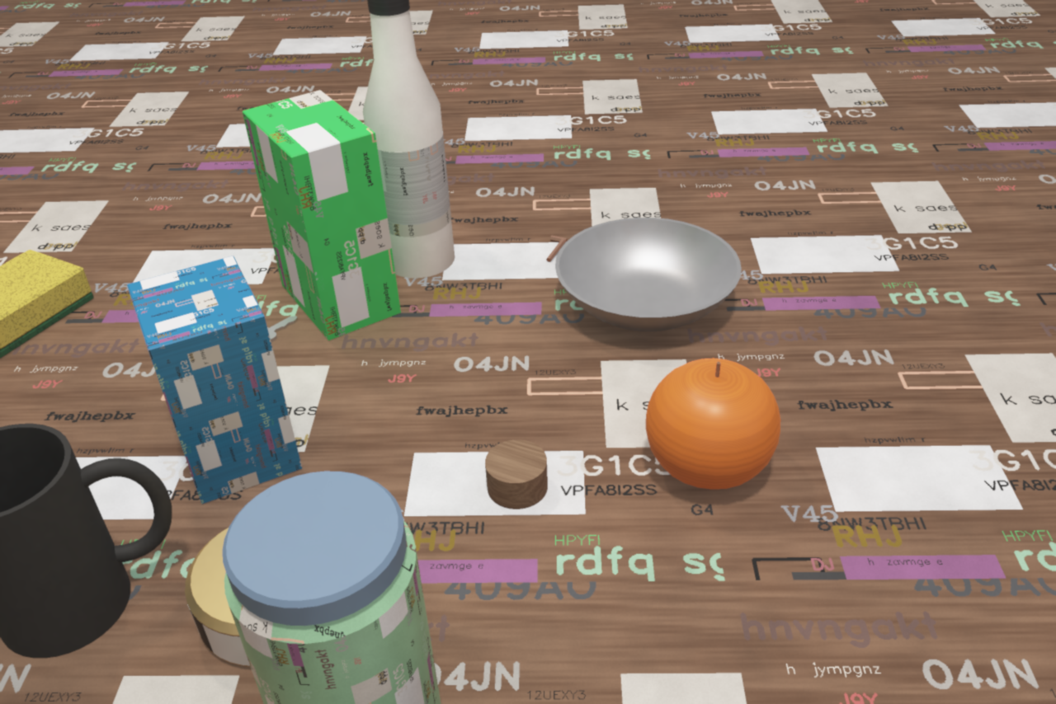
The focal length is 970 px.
The jar near (329, 594) is how far from the camera (cm)?
Answer: 37.6 cm
How much distance lies between the bottle near (408, 145) and the hex key near (557, 247), point to point (cm)?
Answer: 16.4 cm
Give me the direct distance from the bowl near (648, 272) to point (860, 473). [cm]
Answer: 25.8 cm
If you measured straight from point (224, 415) to the jar near (329, 594) with a ruler, what would you get (cm)?
Answer: 24.3 cm
How far from the camera would you say the bottle near (408, 145) is (cm)?
Answer: 74.2 cm
Determine whether point (352, 558) or the bowl near (648, 272) is closer to the camera.
Answer: point (352, 558)
Looking at this photo, what's the depth of point (188, 462) (cm)?
Answer: 59.3 cm
how far away is point (353, 83) from the camera in this shot
[cm]
Answer: 115.3 cm
